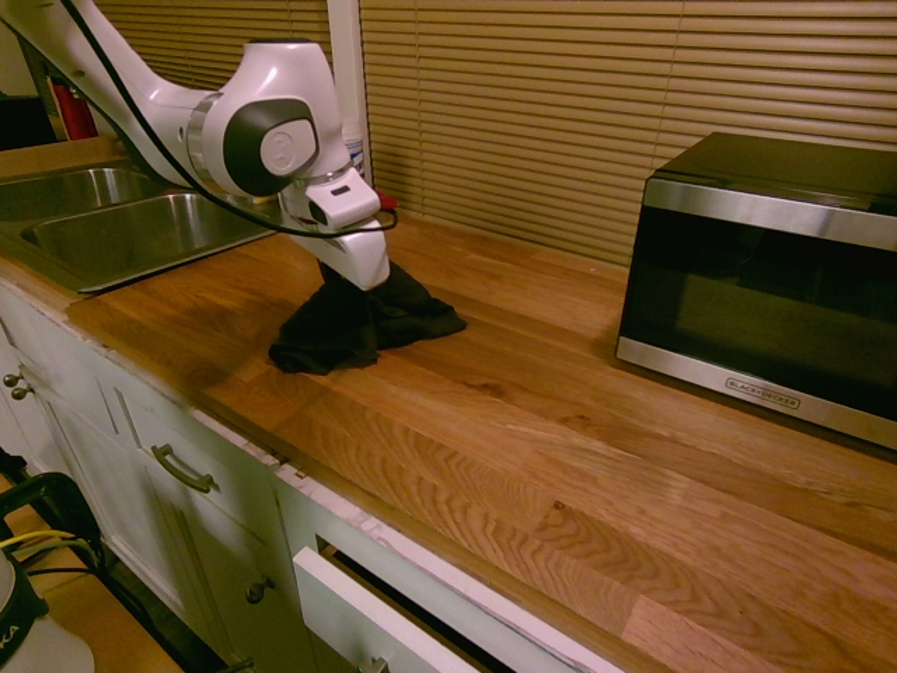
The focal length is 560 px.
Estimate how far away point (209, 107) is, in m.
0.497
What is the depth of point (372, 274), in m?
0.624
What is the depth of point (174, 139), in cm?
51.3
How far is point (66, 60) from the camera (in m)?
0.452
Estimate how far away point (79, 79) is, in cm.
46.9
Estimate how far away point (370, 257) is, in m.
0.615
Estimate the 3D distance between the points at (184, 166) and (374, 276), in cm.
21.7
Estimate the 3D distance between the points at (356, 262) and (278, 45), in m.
0.219
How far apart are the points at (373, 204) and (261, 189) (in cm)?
12.4
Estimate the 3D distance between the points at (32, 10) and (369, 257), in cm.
33.4
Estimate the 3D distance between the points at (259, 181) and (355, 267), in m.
0.140
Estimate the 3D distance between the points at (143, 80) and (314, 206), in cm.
18.8
